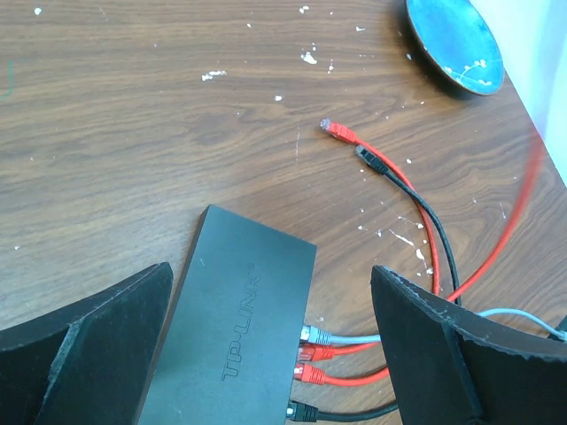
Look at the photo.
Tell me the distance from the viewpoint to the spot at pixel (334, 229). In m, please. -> 0.344 meters
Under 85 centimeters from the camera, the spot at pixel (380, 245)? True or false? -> True
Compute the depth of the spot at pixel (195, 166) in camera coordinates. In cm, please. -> 29.6 centimeters
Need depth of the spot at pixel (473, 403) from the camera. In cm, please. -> 6.9 centimeters
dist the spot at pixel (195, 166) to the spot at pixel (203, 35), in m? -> 0.143 meters
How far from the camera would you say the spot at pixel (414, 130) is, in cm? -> 45.1 centimeters
